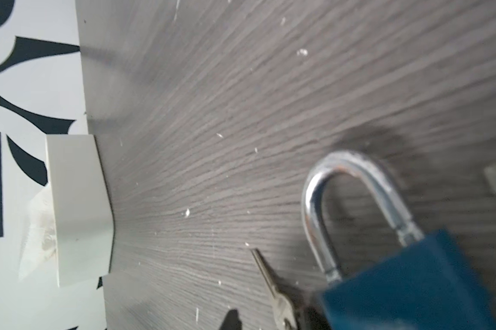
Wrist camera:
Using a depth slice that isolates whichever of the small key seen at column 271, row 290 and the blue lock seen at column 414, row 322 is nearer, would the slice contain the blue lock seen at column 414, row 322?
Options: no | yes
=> yes
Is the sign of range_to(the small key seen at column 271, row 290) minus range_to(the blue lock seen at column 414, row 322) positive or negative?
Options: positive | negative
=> positive
